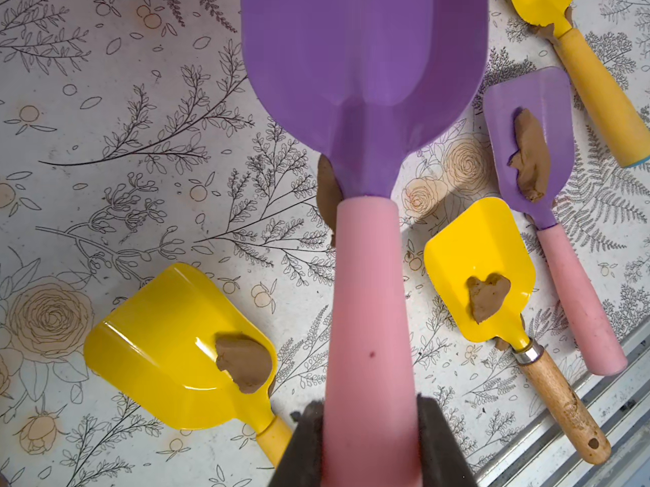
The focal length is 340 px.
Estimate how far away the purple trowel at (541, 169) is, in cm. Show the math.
True span ≈ 18.1 cm
Endpoints: (522, 75), (576, 342)
Span in the image = sqrt((576 - 522)^2 + (342 - 75)^2) = 272 px
Depth = focal length * true span / span in the image = 340 * 18.1 / 272 = 22.6 cm
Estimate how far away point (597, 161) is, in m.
0.273
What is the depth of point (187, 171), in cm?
19.9
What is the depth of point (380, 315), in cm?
8.1
